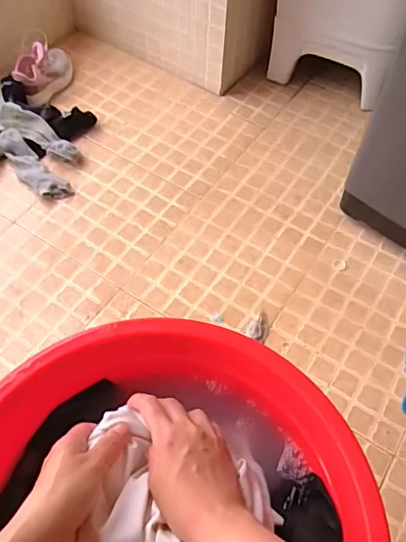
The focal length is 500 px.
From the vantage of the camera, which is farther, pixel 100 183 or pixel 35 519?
pixel 100 183

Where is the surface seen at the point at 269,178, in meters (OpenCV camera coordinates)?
(0.161, -0.224, 1.219)

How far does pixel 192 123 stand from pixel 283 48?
12.50 inches

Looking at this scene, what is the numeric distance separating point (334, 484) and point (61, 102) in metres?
1.168

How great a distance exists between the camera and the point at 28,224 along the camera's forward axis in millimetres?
1126

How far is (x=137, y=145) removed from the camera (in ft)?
4.132

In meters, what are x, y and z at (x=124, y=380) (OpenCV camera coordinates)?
(-0.087, 0.122, 0.550)

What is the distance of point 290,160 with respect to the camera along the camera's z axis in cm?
125.4

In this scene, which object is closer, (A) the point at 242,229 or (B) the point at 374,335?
(B) the point at 374,335

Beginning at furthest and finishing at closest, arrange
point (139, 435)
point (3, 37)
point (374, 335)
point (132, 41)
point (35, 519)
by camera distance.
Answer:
1. point (132, 41)
2. point (3, 37)
3. point (374, 335)
4. point (139, 435)
5. point (35, 519)

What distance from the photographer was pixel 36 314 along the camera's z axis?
3.273ft

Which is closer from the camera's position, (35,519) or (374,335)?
(35,519)

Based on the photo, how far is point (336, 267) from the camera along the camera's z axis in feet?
3.521

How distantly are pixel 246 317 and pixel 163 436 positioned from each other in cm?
58.6

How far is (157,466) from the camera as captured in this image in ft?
1.431

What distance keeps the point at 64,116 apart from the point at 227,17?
456mm

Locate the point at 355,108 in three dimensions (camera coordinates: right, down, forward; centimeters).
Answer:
(41.1, -43.6, 136.0)

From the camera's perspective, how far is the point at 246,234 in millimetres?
1130

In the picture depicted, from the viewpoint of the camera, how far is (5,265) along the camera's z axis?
1070mm

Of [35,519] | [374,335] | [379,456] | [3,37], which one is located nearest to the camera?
[35,519]

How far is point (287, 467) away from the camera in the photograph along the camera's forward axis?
0.508 m

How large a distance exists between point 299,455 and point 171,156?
88.9cm

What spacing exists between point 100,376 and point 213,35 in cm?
100.9
